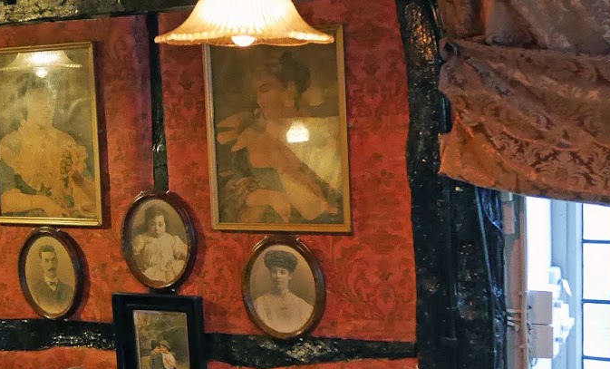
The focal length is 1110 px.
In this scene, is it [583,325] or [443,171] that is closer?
[443,171]

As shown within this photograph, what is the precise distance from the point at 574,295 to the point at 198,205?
1223mm

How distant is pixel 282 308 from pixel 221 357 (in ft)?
0.98

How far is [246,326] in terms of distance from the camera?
351cm

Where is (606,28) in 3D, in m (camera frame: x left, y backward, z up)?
(-0.73, -2.87, 0.37)

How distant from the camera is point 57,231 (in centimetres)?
378

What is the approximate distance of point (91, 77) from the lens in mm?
3650

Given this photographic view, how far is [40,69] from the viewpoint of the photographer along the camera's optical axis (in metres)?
3.74

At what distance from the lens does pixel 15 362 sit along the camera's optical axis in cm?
392

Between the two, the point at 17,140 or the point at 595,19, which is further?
the point at 17,140

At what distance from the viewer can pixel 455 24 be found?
302cm

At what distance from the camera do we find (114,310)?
12.0 feet

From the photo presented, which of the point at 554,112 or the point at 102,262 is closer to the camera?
the point at 554,112

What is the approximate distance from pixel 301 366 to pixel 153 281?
58 centimetres

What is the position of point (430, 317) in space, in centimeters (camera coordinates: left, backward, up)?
(-36, -325, -39)

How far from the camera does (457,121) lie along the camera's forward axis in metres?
3.09

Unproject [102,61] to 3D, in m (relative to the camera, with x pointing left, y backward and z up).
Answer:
(0.67, -3.65, 0.41)

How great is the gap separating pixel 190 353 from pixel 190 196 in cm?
51

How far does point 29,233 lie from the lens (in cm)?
385

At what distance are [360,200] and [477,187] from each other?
0.35 metres

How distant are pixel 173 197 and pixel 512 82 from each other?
1.15 m
